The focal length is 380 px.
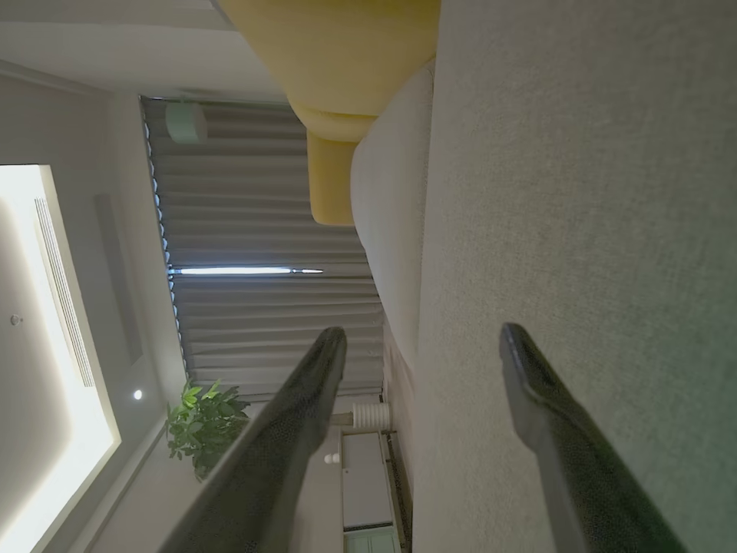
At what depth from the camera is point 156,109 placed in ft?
11.036

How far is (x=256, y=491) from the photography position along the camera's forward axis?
6.5 centimetres

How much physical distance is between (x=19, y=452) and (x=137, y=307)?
1464 mm

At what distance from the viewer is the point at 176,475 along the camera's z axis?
3.203 metres

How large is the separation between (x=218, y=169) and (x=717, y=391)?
378.3 cm

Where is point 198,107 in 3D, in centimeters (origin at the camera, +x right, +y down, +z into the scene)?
(-119.8, -119.4, 294.9)

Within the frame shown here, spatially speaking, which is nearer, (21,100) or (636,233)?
(636,233)

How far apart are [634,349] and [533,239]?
70 mm

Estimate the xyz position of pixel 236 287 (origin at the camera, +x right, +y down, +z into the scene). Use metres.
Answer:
(-1.232, 0.114, 3.780)

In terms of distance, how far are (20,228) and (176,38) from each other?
169.4cm

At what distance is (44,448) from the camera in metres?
2.614

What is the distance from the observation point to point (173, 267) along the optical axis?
3.706 meters

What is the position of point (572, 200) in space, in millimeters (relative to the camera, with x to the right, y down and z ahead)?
(81, -31, 145)

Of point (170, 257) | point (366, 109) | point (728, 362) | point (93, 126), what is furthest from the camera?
point (170, 257)

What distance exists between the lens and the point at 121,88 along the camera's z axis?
2972 mm

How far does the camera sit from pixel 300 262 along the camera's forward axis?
12.320 ft

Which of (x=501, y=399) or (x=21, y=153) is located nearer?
(x=501, y=399)

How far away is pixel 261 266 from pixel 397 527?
2522mm

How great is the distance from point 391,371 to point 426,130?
2976 millimetres

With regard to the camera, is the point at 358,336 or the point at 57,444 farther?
the point at 358,336

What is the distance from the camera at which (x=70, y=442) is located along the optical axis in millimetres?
2843

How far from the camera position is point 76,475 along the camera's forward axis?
279.0cm

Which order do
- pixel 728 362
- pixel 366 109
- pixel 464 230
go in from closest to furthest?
pixel 728 362 → pixel 464 230 → pixel 366 109
